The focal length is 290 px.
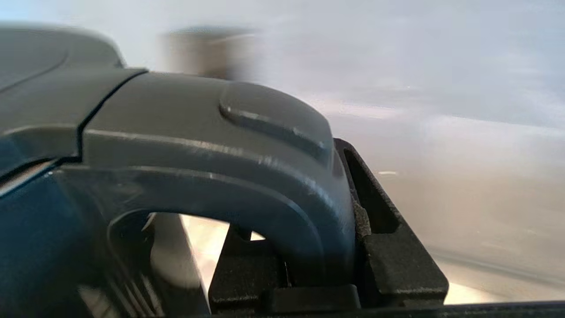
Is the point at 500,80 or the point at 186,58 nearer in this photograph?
the point at 500,80

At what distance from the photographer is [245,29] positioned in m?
0.327

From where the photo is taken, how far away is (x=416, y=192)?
361 mm

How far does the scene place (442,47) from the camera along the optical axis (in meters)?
0.265

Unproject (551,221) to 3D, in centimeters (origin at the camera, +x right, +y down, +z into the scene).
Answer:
(30.2, 6.9, 31.7)

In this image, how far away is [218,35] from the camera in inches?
13.47

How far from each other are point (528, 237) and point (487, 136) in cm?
15.0

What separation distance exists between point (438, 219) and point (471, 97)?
167 mm

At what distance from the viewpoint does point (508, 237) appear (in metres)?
0.346

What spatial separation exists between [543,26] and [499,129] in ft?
0.315

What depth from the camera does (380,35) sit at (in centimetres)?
27.9

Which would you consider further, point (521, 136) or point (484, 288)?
point (484, 288)

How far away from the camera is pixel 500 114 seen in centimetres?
27.8

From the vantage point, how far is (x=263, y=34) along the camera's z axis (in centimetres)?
32.2

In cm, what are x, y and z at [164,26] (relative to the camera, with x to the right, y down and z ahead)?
(-15.4, -17.2, 36.4)

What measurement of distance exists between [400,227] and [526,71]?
0.270 meters

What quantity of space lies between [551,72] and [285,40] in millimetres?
249

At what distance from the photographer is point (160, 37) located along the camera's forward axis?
375 millimetres

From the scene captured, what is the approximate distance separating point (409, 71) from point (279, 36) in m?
0.145

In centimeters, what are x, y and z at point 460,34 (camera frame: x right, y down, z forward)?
(16.0, -11.4, 25.5)
